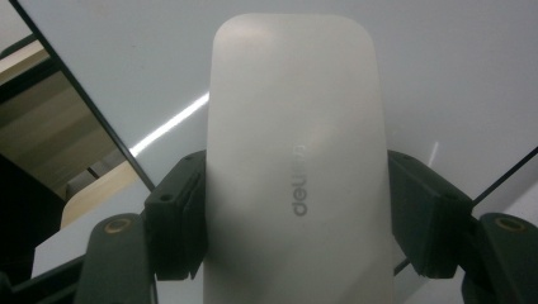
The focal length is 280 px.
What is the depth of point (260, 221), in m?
0.086
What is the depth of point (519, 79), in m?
0.158
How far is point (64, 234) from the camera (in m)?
0.317
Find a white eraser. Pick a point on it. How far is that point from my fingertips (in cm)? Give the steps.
Where the fingertips would meet: pixel (292, 170), depth ≈ 11.4 cm
White eraser: pixel (297, 212), depth ≈ 8.7 cm
Ahead = object depth − fingertip depth = 8.7 − 11.4 = -2.7 cm
Right of the fingertips ≈ -0.1 cm
Down from the fingertips ≈ 1.1 cm
Distance = √(ahead² + right² + down²) = √((-2.7)² + (-0.1)² + 1.1²) = 2.9 cm
